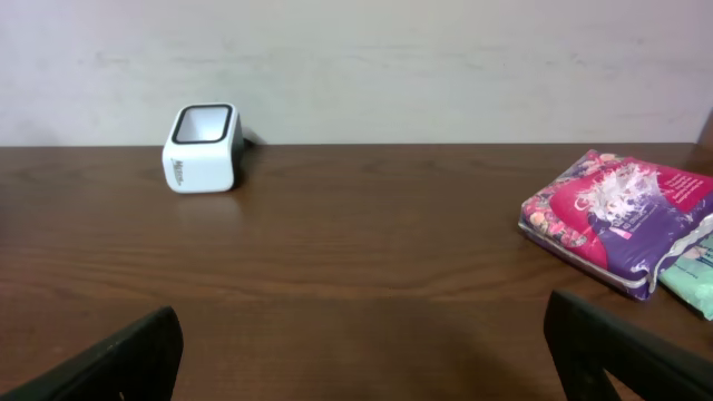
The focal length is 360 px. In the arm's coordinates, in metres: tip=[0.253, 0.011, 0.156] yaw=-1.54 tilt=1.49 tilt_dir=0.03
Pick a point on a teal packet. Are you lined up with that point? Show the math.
Teal packet: at (686, 277)
Spot straight below the gripper: below the picture
Error right in the picture ~ 0.280 m
Error up in the picture ~ 0.168 m
Picture right, in the arm's axes = (cos(yaw), sin(yaw)) = (cos(-1.54), sin(-1.54)) = (0.031, -1.000)
Picture up, in the arm's axes = (-sin(yaw), cos(yaw)) = (1.000, 0.031)
Move = error right * picture right + error up * picture up = 0.280 * (0.031, -1.000) + 0.168 * (1.000, 0.031) = (0.177, -0.275) m
Target = tip + move = (0.253, 0.011) + (0.177, -0.275) = (0.430, -0.264) m
Length of the move = sqrt(0.177**2 + (-0.275)**2) = 0.327 m
Lined up (within 0.02 m)? 0.327 >= 0.02, so no
